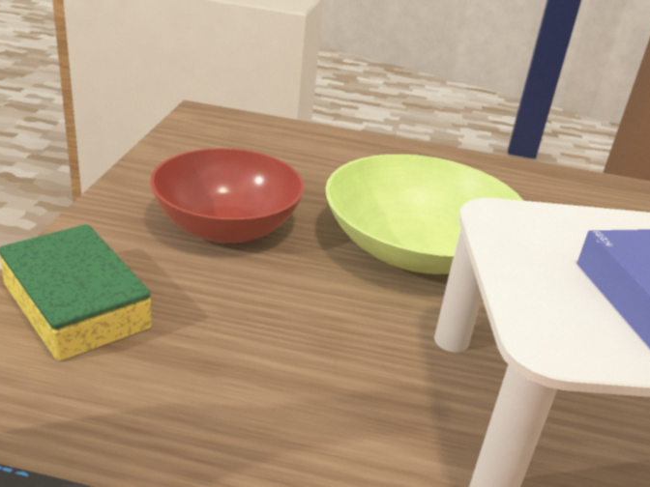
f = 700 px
[request] Depth check: which is nearer the camera, the surface at 633,156 or the bowl seen at 408,207?
[reply] Out of the surface at 633,156 and the bowl seen at 408,207, closest to the camera is the bowl seen at 408,207.
[request] What depth does the camera see the sponge seen at 74,290 at?
[reply] Measured from the camera, the sponge seen at 74,290 is 49.9 centimetres away.
[request] Estimate depth: the surface at 235,60.
[reply] From the viewpoint of this photo, the surface at 235,60 is 146.2 centimetres away.
[request] What depth would a depth sensor at the camera report for the surface at 372,375?
[reply] The surface at 372,375 appears at a camera distance of 50.6 centimetres.
[request] quick q: the surface at 155,29 farther from cam than the surface at 592,418? Yes or no?
[reply] Yes.
[request] is the camera less than 110 centimetres away from the surface at 175,190
Yes or no?
[reply] Yes.
[request] What's the distance from my viewpoint to the surface at 609,254?
[reply] The z-distance from the camera to the surface at 609,254 is 40.2 centimetres.
